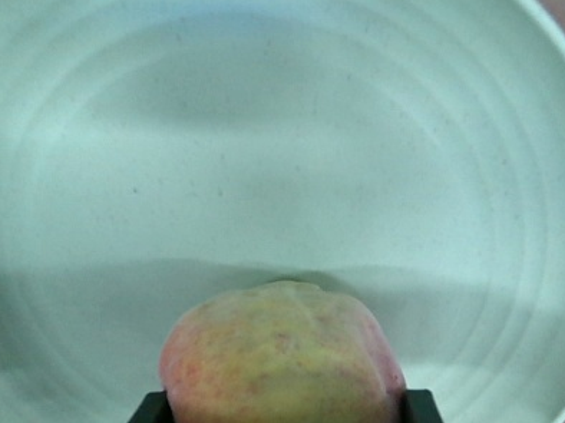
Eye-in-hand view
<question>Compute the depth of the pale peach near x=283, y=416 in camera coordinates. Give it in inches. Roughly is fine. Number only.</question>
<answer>5</answer>
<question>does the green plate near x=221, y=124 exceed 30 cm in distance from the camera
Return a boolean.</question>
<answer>false</answer>
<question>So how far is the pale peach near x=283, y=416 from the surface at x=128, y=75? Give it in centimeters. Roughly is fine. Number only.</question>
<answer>10</answer>
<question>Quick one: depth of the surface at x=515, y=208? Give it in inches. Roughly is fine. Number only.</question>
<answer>6</answer>
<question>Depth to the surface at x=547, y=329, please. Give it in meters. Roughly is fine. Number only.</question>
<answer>0.17</answer>
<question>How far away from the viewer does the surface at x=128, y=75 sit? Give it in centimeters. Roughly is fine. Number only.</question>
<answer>16</answer>
